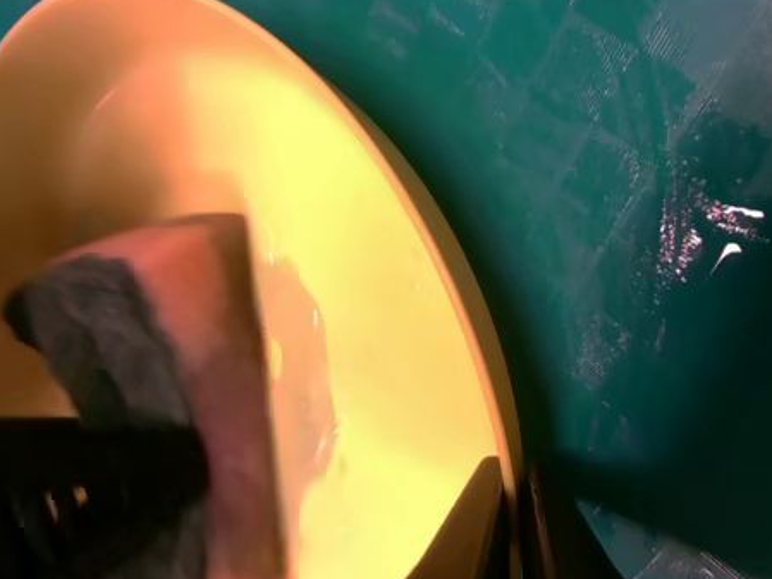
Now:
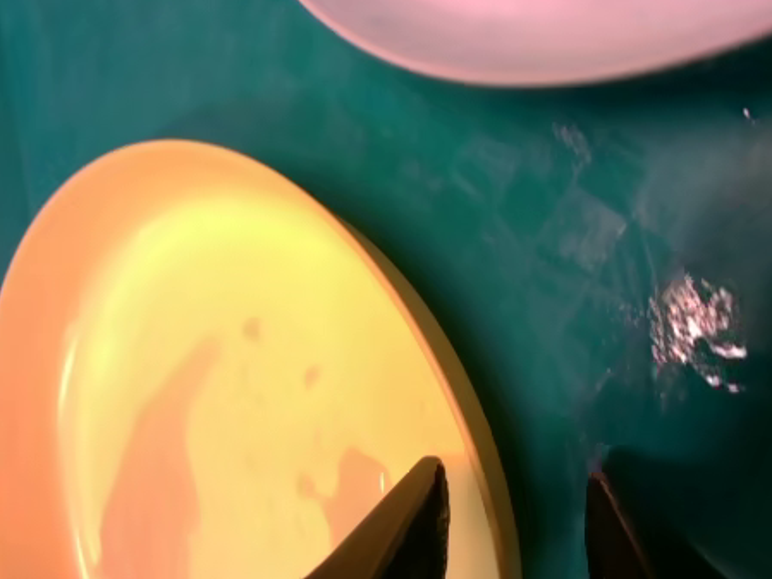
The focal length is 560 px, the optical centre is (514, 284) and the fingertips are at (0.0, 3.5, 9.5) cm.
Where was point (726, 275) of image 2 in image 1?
[753, 110]
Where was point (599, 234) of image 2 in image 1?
[601, 68]
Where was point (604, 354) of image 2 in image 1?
[606, 213]
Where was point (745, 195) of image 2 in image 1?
out of view
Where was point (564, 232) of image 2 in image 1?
[561, 69]
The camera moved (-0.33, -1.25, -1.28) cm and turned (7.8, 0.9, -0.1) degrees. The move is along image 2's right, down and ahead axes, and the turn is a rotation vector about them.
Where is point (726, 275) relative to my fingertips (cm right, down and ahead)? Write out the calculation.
Same point in image 1: (753, 110)
Lens distortion: small
With the camera's turn undone = (753, 110) rotated by (-7.8, -0.9, 0.1) degrees = (736, 192)
Shift in y = 192 - 275 = -83 px
Pixels from centre = 192 - 284 = -92 px
Depth = (focal length × move down - pixels from centre × move ahead) / shift = (560 × (-1.25) - (-92) × (-1.28)) / (-83) = (-700 - 117.76) / (-83) = -817.76 / (-83) = 9.9 cm
Right of the camera = (x - centre x) × depth / focal length = (726 - 514) × 9.9 / 560 = 3.7 cm
Down from the camera = (y - centre y) × depth / focal length = (275 - 284) × 9.9 / 560 = -0.2 cm
Offset = (right, down, depth) - fingertips = (3.7, -0.2, 9.9) - (0.0, 3.5, 9.5) = (3.7, -3.7, 0.4) cm
Would closing now pinch that exact spot? no
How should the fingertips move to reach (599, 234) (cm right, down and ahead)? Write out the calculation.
Same point in image 1: (601, 68)
Lens distortion: small
With the camera's turn undone = (601, 68) rotated by (-7.8, -0.9, 0.1) degrees = (589, 152)
Shift in y = 152 - 234 = -82 px
Pixels from centre = 152 - 284 = -132 px
Depth = (focal length × move down - pixels from centre × move ahead) / shift = (560 × (-1.25) - (-132) × (-1.28)) / (-82) = (-700 - 168.96) / (-82) = -868.96 / (-82) = 10.6 cm
Right of the camera = (x - centre x) × depth / focal length = (599 - 514) × 10.6 / 560 = 1.6 cm
Down from the camera = (y - centre y) × depth / focal length = (234 - 284) × 10.6 / 560 = -0.9 cm
Offset = (right, down, depth) - fingertips = (1.6, -0.9, 10.6) - (0.0, 3.5, 9.5) = (1.6, -4.4, 1.1) cm
Would closing now pinch that exact spot? no
